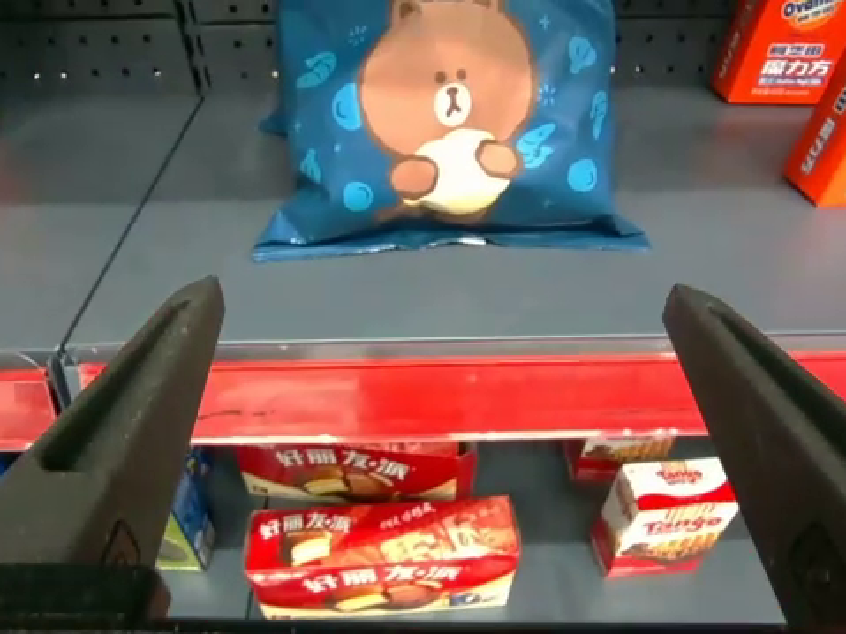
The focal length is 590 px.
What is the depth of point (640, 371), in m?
0.266
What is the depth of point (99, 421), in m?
0.084
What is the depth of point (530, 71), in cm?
27.3
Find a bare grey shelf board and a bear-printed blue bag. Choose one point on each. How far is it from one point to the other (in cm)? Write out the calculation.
Bare grey shelf board: at (820, 271), depth ≈ 30.1 cm
Bear-printed blue bag: at (442, 115), depth ≈ 27.2 cm
Gap across the image ≈ 20.9 cm
Depth gap = 30.1 − 27.2 = 2.9 cm
Total distance = √(gap across the image² + depth gap²) = √(20.9² + 2.9²) = 21.1 cm
